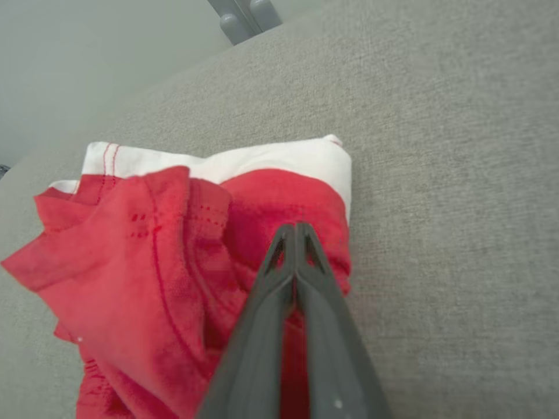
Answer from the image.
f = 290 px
From this vantage point, how far off is the spot at pixel (333, 77)? Tell me briefly.
Answer: 18.6 centimetres.
How long would a straight line from the spot at pixel (162, 129) to the spot at pixel (95, 50) be? Tell me briefly.
Answer: 52.1 centimetres or so.
Estimate the true distance between the spot at pixel (532, 199) and the spot at pixel (531, 20). Tell me briefly.
Answer: About 10.1 centimetres.
What distance is the spot at pixel (35, 372) from the camera at? Tell me briefly.
Answer: Close to 22.8 centimetres.
Is the spot at pixel (531, 20) or the spot at pixel (162, 129) the nearer one? Answer in a sentence.
Answer: The spot at pixel (531, 20) sits closer.
Let me know the depth of the spot at pixel (399, 308). Tell me briefly.
Answer: Somewhere near 12.1 centimetres.
What's the depth of the spot at pixel (95, 50) in this frame? Answer in a sentence.
Answer: The camera is 60.2 centimetres from the spot at pixel (95, 50).
Is the spot at pixel (532, 199) less than 23 centimetres from the camera?
Answer: Yes
